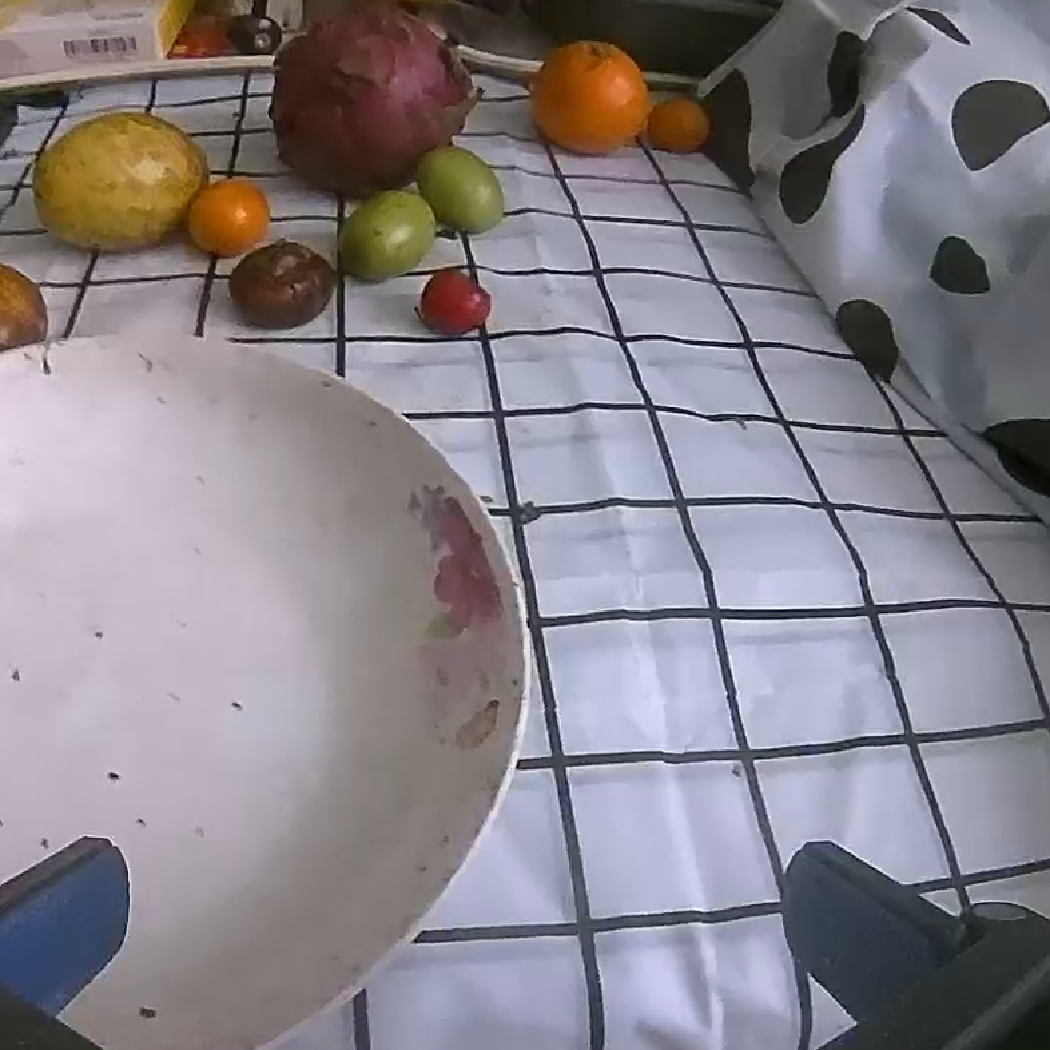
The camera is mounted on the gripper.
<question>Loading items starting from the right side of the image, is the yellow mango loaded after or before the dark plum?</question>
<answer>after</answer>
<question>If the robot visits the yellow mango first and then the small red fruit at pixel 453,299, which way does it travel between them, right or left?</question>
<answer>right</answer>
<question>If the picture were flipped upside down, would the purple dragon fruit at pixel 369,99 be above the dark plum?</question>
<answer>no</answer>
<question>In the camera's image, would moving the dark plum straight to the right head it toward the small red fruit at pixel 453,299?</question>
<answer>yes</answer>
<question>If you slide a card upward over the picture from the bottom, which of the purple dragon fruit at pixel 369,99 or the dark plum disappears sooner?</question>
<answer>the dark plum</answer>
